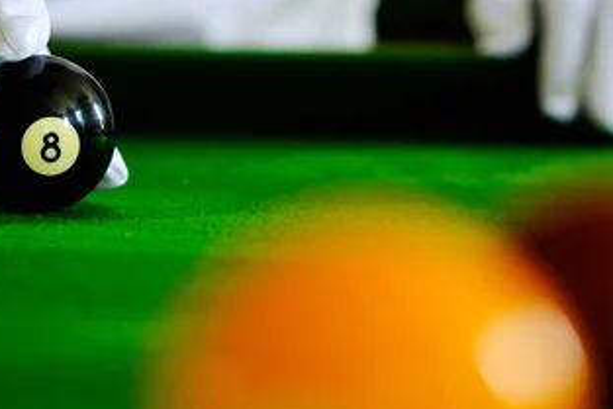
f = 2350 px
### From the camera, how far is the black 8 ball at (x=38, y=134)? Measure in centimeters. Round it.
84 centimeters.

